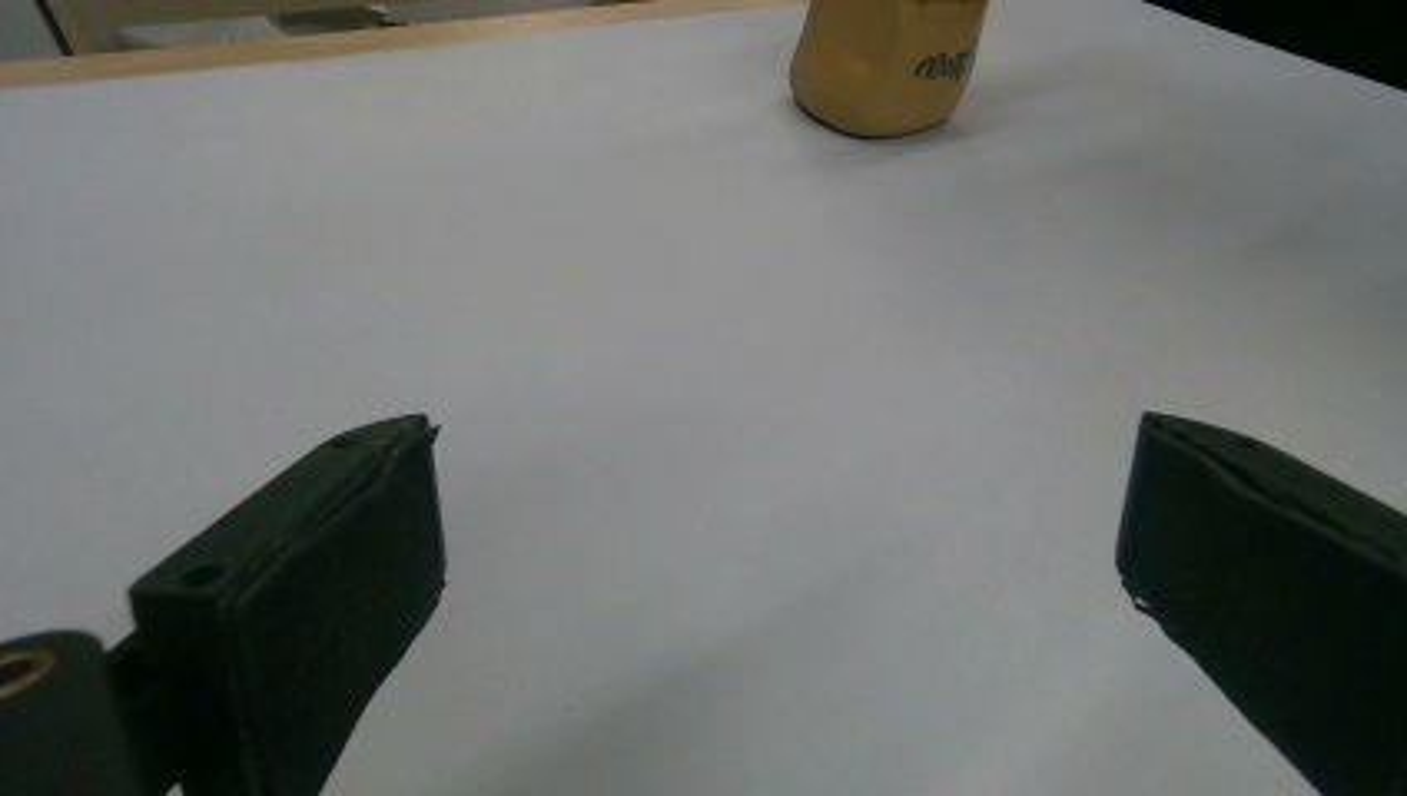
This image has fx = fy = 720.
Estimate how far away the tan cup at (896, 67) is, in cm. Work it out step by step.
Physical span ≈ 8.0 cm
Endpoints: (791, 67), (970, 67)
Span in pixels = 970 − 791 = 179 px
Depth = focal length × physical span / span in pixels = 720 × 8.0 / 179 = 32.2 cm
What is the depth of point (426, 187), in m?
0.265
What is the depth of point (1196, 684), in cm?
15.1
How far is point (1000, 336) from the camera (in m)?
0.232
